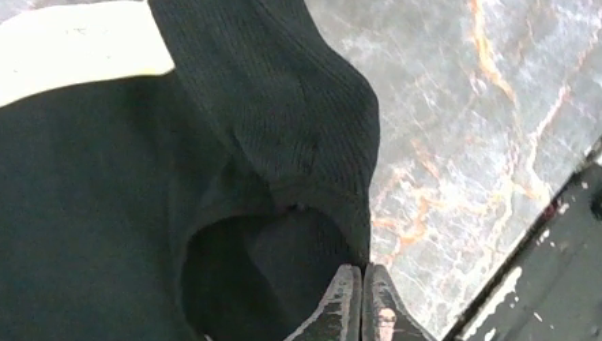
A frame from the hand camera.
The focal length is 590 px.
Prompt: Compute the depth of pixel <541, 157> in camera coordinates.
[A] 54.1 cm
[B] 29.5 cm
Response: [B] 29.5 cm

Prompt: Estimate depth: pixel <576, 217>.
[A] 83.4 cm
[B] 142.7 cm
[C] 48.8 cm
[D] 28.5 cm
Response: [D] 28.5 cm

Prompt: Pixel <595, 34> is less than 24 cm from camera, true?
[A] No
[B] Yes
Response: [A] No

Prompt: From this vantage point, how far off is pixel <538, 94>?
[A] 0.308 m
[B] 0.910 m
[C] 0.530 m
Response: [A] 0.308 m

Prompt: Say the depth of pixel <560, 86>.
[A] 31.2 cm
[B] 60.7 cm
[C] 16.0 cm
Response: [A] 31.2 cm

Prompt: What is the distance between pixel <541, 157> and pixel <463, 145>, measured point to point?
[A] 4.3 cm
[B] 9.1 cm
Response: [A] 4.3 cm

